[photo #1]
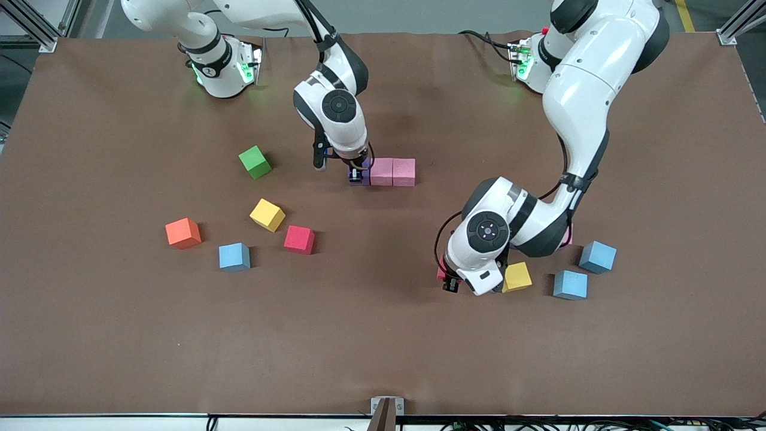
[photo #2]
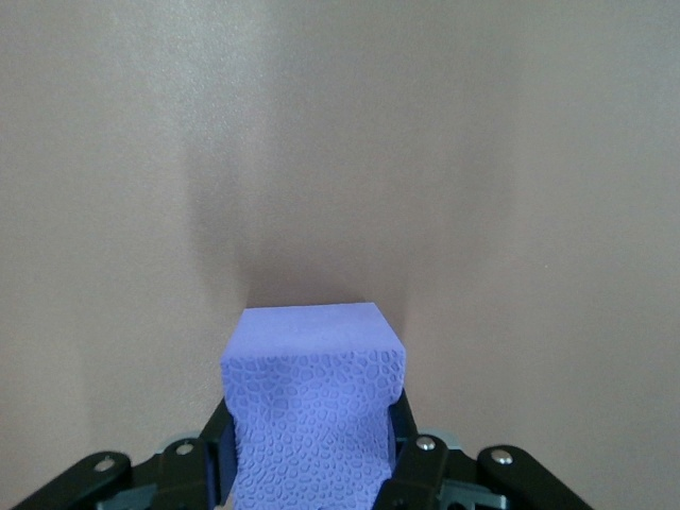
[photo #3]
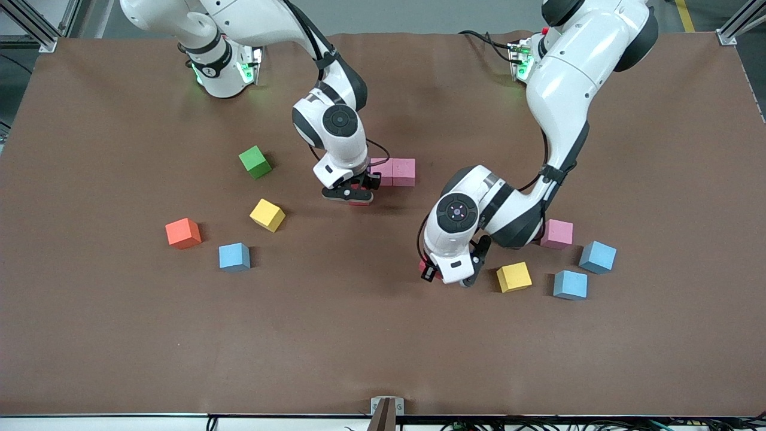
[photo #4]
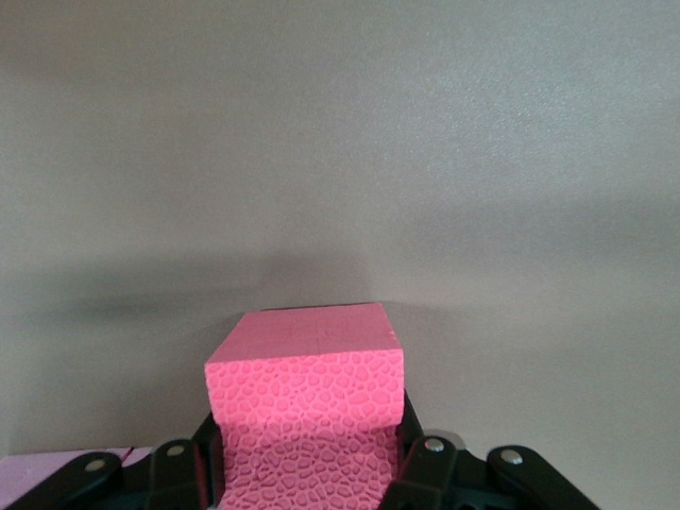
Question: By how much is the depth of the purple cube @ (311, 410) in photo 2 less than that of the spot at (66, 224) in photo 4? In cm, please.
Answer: 5.0 centimetres

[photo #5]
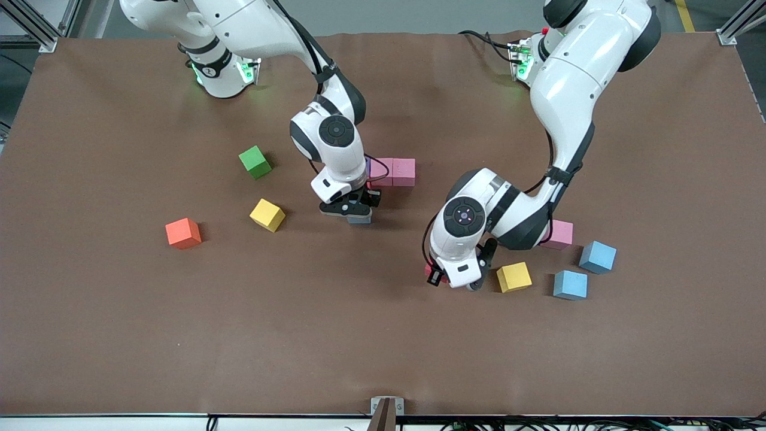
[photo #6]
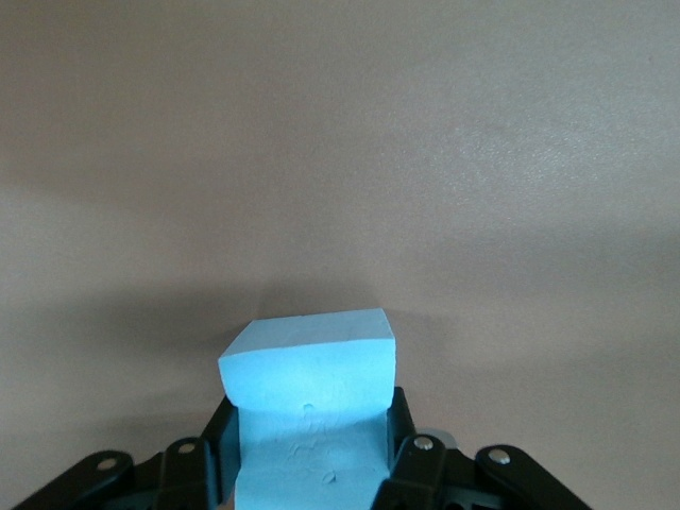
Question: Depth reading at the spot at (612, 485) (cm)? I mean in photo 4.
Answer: 19.6 centimetres

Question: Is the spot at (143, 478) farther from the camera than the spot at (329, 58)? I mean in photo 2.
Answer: No

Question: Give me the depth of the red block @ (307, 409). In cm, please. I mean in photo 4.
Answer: 12.4 centimetres

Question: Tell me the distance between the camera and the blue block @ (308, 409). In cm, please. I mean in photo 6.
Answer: 13.5 centimetres

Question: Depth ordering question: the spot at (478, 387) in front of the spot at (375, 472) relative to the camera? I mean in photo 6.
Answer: No

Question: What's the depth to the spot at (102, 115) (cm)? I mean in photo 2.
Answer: 17.1 centimetres

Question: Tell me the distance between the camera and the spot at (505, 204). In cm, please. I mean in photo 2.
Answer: 19.4 centimetres

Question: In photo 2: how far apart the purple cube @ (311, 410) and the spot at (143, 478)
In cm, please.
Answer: 4.9 centimetres

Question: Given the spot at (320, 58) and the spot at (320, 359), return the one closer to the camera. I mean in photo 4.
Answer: The spot at (320, 359)

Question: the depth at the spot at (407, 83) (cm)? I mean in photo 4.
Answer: 17.1 centimetres

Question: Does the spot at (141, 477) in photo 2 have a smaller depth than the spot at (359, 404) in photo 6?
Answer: Yes

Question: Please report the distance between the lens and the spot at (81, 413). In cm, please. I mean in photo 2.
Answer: 18.4 centimetres

